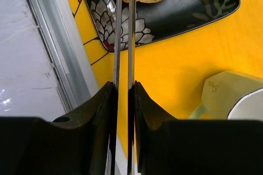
The pale yellow cup at (x=235, y=95) sideways from the fingers: how far?
=> Maybe 10.9 cm right.
Along the approach vector, what's the offset from the TCP to the pale yellow cup at (x=235, y=95)?
=> That'd be 1.0 cm.
